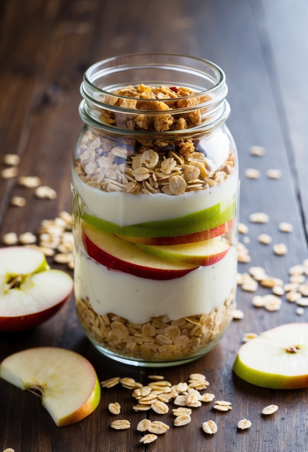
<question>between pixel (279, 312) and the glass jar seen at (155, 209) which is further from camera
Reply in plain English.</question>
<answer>Pixel (279, 312) is further.</answer>
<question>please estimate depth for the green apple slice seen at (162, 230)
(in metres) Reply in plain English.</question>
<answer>0.457 m from the camera.</answer>
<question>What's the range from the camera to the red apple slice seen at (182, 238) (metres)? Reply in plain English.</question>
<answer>It's roughly 0.464 m from the lens.</answer>
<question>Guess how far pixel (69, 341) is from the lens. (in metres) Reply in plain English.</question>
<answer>Estimated at 0.535 m.</answer>
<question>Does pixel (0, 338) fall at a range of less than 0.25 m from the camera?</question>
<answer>no</answer>
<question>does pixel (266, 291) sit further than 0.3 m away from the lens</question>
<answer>yes</answer>
